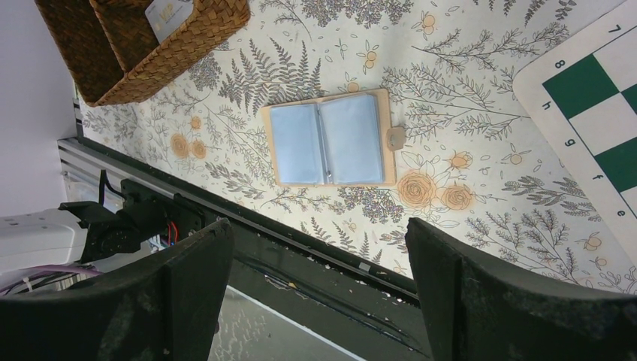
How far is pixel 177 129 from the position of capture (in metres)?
0.487

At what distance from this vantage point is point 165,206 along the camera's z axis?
54.1 centimetres

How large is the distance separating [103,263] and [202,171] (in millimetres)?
192

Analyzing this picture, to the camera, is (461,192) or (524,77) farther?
(461,192)

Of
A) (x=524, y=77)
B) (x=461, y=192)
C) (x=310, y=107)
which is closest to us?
(x=524, y=77)

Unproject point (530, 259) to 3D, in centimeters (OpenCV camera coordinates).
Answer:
(20.5, 7.4, 31.5)

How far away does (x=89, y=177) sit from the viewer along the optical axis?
0.644m

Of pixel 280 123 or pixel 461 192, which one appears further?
pixel 280 123

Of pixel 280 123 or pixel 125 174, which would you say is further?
pixel 125 174

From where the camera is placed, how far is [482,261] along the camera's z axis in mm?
92

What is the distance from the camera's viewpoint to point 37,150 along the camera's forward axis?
0.637m

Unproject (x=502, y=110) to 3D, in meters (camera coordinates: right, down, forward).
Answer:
(0.162, -0.066, 0.289)

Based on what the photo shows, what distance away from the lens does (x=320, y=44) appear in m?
0.348

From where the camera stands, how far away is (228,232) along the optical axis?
0.459ft

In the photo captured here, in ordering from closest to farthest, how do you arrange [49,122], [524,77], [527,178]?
[524,77], [527,178], [49,122]

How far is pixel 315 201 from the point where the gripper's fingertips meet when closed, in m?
0.263

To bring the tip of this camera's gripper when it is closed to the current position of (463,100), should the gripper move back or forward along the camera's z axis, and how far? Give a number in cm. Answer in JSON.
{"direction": "forward", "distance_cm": 15.2}

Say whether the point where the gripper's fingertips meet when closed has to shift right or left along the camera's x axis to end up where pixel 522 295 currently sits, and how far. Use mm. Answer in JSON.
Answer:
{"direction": "right", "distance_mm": 40}

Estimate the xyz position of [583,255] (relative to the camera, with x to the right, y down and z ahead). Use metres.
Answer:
(0.239, 0.065, 0.293)

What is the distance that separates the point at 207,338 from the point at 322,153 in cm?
28.2

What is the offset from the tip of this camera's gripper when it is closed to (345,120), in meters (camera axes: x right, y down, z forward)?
(0.027, -0.086, 0.200)

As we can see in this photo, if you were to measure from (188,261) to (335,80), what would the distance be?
293 mm

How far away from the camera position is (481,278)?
80 millimetres

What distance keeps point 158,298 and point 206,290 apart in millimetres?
34

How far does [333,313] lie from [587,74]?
383 mm

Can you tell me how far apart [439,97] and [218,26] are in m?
0.247

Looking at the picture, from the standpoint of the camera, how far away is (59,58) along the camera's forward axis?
2.009ft
